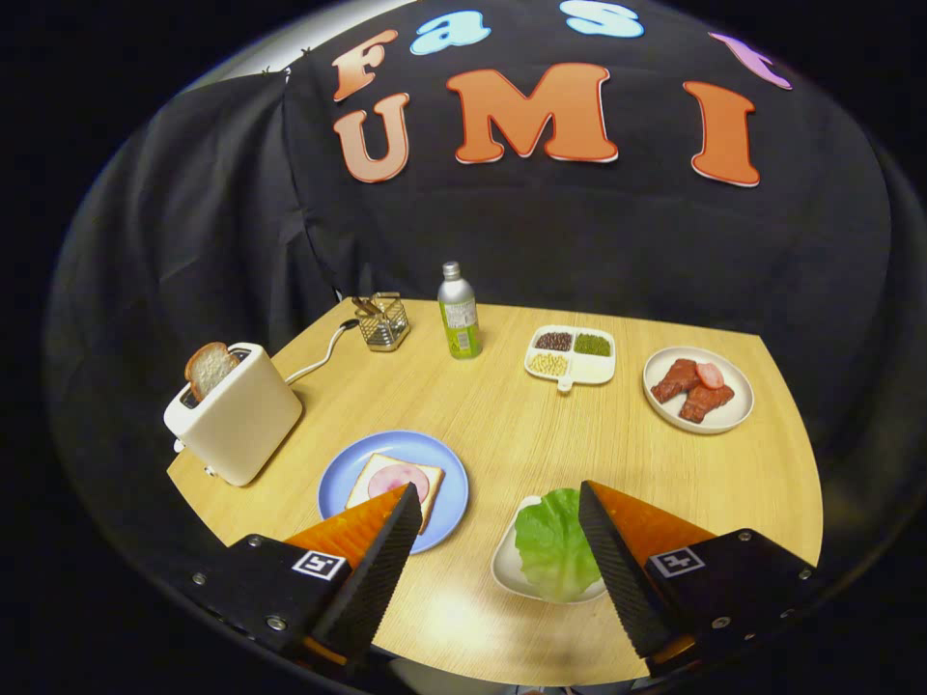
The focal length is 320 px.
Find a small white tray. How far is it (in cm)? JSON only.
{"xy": [590, 368], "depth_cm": 52.4}
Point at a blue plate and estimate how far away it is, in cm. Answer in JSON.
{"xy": [405, 445], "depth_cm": 41.5}
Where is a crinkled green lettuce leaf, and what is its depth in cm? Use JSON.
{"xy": [555, 553], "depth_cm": 26.5}
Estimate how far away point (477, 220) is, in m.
0.713
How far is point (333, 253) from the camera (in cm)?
99.1
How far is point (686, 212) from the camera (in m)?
0.507
